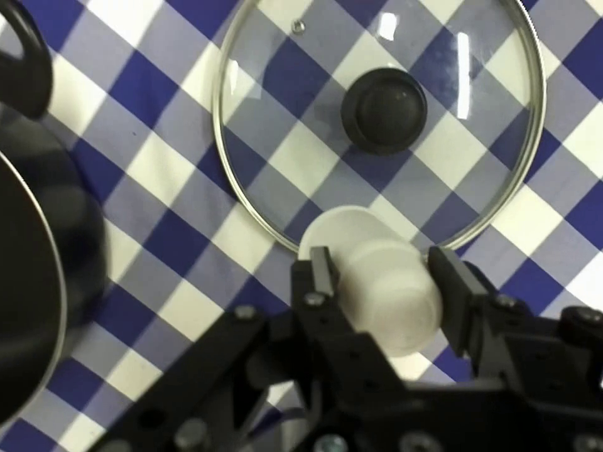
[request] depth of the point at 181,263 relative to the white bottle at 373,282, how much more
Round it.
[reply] 23 cm
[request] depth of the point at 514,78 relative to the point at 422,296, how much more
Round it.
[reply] 20 cm
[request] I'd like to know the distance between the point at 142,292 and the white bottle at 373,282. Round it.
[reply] 28 cm
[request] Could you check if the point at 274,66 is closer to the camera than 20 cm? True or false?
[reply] false
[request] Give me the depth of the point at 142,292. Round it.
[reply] 38 cm
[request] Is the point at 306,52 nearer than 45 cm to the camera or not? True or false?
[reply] true
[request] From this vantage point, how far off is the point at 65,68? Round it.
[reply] 34 cm
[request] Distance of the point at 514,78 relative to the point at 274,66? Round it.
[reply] 18 cm
